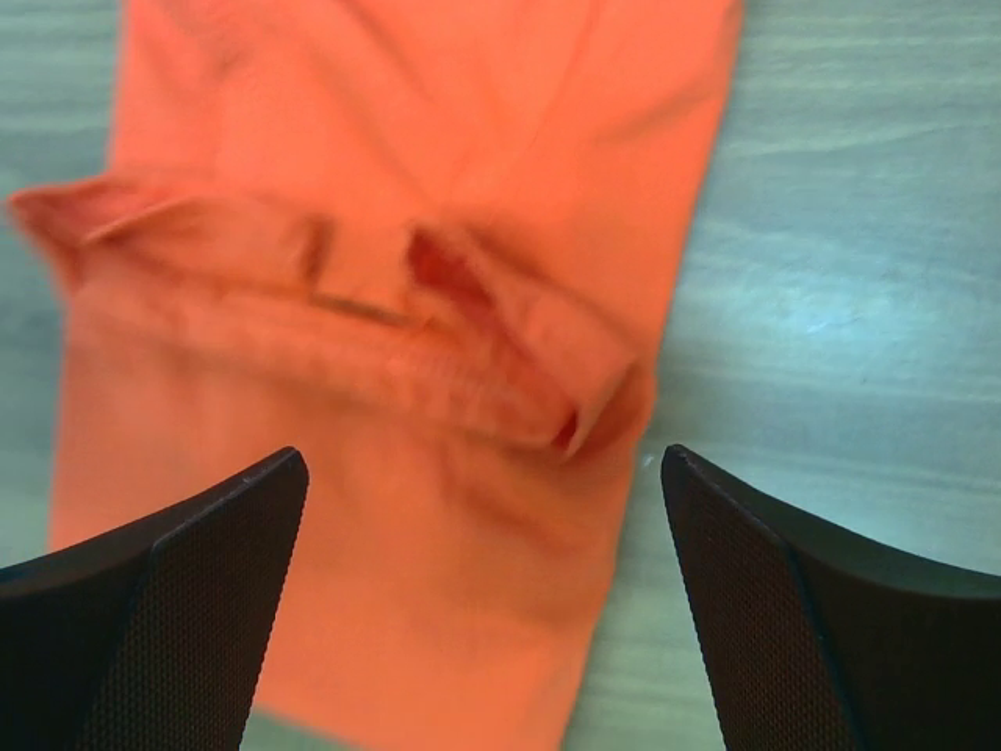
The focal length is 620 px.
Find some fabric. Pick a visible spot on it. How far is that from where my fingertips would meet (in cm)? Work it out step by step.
Where the fingertips would meet: at (479, 460), depth: about 14.9 cm
Fabric: at (377, 235), depth: about 20.7 cm
Forward = object depth - fingertip depth = 20.7 - 14.9 = 5.8 cm
Right of the fingertips: about -3.7 cm
Down from the fingertips: about -6.8 cm
Distance = sqrt(forward^2 + right^2 + down^2) = sqrt(5.8^2 + (-3.7)^2 + (-6.8)^2) = 9.7 cm
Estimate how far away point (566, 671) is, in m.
0.221
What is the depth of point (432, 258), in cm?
20.0
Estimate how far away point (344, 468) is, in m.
0.230
